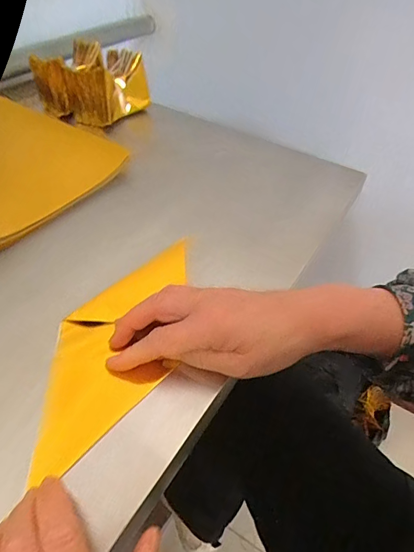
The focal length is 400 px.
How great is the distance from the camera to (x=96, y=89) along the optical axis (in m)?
0.525

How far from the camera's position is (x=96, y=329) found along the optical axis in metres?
0.331

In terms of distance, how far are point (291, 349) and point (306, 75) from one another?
52.3 centimetres

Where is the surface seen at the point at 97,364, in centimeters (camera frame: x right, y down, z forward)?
(-8.6, 7.0, 31.3)

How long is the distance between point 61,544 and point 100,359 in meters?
0.137

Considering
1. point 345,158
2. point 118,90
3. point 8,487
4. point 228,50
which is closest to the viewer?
point 8,487

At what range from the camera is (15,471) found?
0.260m

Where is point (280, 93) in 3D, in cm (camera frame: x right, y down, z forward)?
(13.8, -34.3, 74.6)

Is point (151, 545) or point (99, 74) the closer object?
point (151, 545)

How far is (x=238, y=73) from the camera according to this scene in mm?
759

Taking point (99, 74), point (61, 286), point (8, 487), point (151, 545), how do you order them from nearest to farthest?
point (151, 545) < point (8, 487) < point (61, 286) < point (99, 74)

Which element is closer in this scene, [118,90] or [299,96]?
[118,90]

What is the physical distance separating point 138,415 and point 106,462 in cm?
3.8

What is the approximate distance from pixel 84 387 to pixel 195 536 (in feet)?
1.783

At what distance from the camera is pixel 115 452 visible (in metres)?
0.267

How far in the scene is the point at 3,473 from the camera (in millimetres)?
259

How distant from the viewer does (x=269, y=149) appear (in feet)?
1.780

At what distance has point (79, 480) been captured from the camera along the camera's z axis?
0.824ft

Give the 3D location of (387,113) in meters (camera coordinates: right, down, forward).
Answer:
(0.282, -0.255, 0.621)

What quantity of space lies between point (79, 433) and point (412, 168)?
781 mm

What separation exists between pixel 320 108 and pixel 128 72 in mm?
367

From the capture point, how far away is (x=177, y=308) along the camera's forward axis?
302 millimetres

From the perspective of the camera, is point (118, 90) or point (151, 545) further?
point (118, 90)
